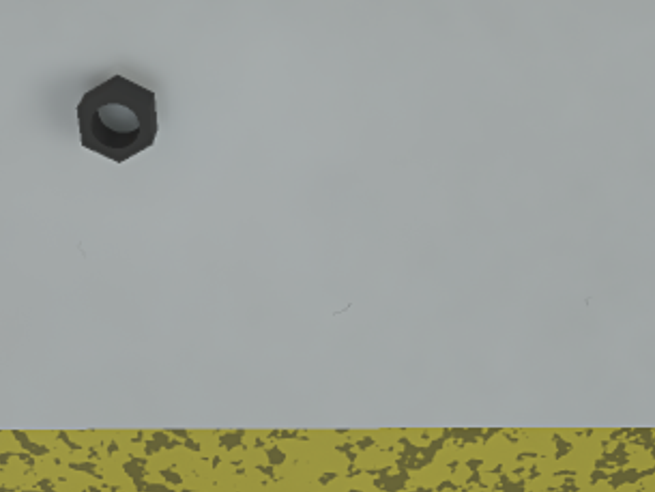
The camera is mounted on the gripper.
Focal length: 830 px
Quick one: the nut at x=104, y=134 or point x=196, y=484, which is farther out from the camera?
point x=196, y=484

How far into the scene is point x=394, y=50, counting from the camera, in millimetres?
184 mm

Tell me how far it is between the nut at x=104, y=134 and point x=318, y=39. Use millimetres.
54 mm

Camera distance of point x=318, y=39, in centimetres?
18.2 cm

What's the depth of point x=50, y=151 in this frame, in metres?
0.194 m

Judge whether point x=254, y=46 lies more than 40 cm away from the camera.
no

